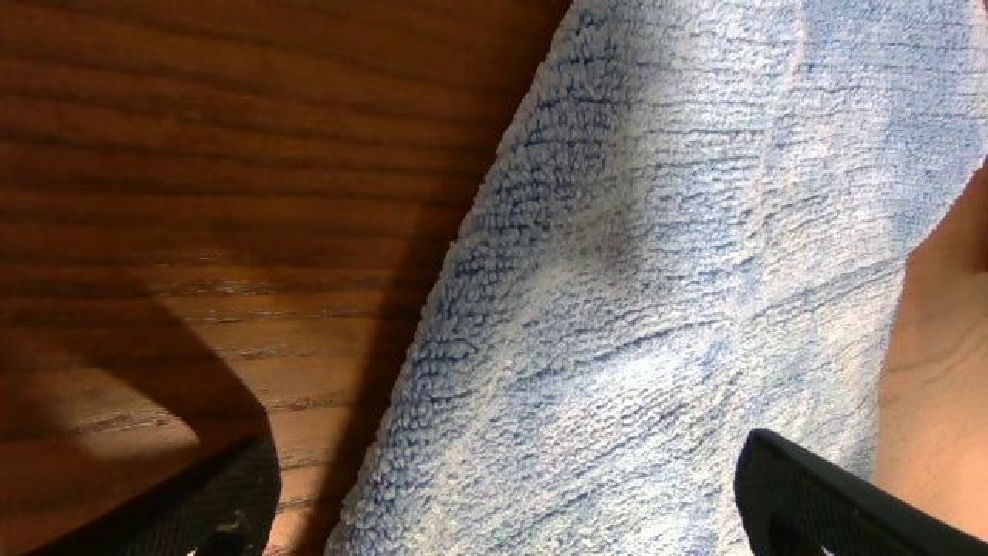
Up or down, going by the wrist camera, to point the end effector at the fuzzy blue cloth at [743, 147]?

Up

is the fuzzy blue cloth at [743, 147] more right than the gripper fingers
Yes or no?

Yes

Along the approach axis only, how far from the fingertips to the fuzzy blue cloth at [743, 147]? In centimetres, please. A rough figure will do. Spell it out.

Nine centimetres

